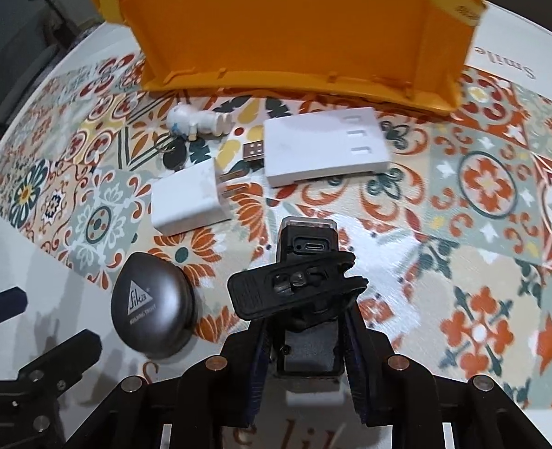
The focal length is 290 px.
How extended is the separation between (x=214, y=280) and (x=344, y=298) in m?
0.09

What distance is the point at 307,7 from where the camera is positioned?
0.14 m

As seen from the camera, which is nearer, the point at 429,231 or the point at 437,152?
the point at 429,231

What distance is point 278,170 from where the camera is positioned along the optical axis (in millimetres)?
166

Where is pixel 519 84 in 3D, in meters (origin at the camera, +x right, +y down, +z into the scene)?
(0.245, -0.151, 0.189)

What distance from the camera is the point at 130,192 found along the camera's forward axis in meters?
0.21

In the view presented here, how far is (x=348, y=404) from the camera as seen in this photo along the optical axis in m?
0.12

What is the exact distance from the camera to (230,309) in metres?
0.15

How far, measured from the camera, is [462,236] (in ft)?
0.47

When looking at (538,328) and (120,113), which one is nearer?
(538,328)

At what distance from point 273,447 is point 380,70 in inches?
9.73

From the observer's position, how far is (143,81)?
0.791 feet

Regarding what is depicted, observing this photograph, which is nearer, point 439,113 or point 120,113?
point 439,113

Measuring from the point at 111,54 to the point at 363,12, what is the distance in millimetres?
431

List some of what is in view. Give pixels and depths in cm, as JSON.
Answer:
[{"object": "white charger block", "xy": [188, 198], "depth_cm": 16.3}, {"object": "dark key fob", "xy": [174, 156], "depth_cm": 20.6}, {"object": "orange bin", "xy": [302, 19], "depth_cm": 15.3}, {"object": "flat white box", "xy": [325, 145], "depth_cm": 16.8}]

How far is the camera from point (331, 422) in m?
0.12

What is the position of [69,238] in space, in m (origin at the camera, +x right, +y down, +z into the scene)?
(-0.182, 0.010, 0.204)

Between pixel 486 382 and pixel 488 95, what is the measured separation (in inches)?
9.78
